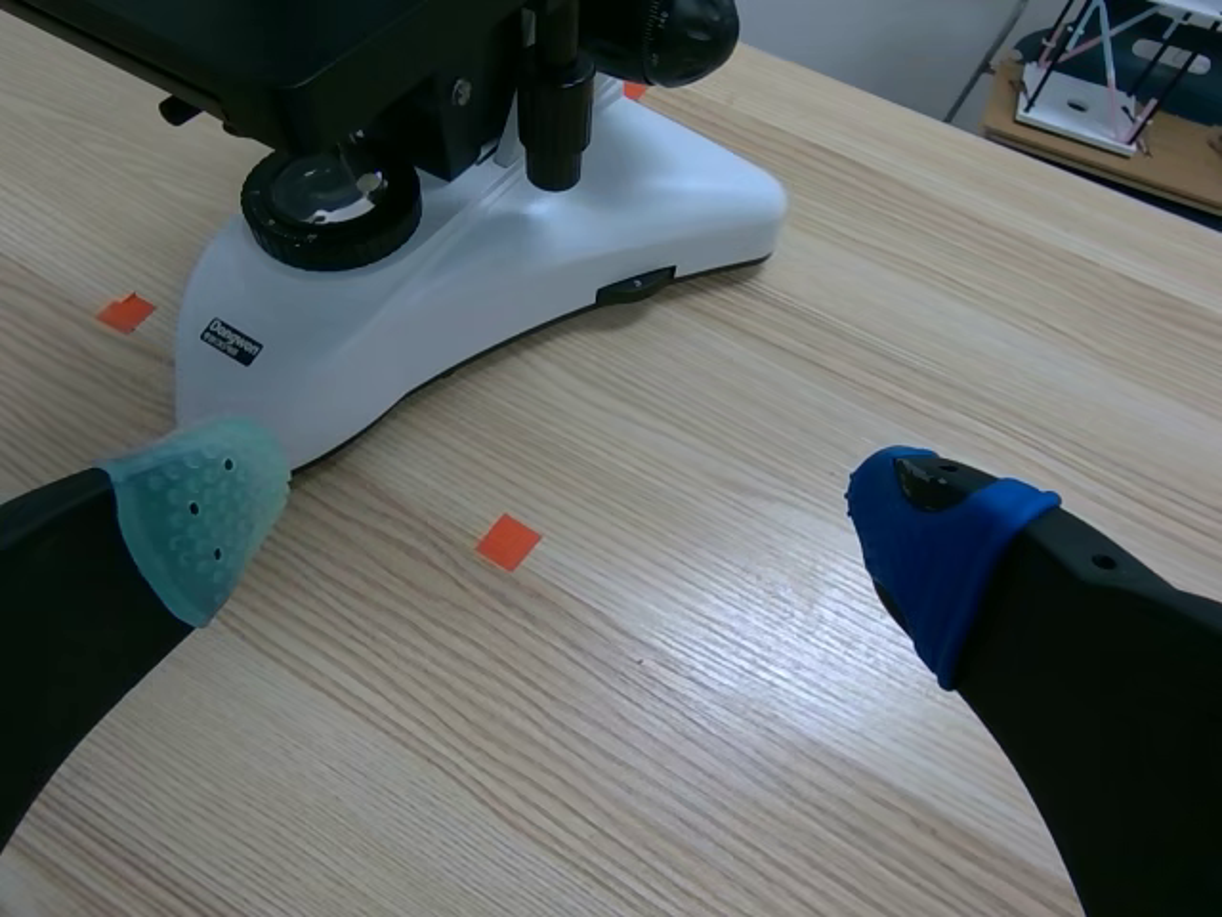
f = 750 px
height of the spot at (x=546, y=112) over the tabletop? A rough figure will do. 12 cm
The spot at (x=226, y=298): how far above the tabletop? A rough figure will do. 6 cm
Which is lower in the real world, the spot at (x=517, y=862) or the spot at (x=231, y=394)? The spot at (x=517, y=862)
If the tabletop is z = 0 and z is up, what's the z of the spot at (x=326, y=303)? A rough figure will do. 7 cm
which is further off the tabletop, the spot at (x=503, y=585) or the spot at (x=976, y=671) The spot at (x=976, y=671)
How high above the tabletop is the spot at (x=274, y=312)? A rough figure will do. 6 cm
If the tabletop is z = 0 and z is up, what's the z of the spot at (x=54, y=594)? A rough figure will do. 20 cm
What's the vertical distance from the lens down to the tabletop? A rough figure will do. 28 cm
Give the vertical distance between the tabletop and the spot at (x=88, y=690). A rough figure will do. 19 cm
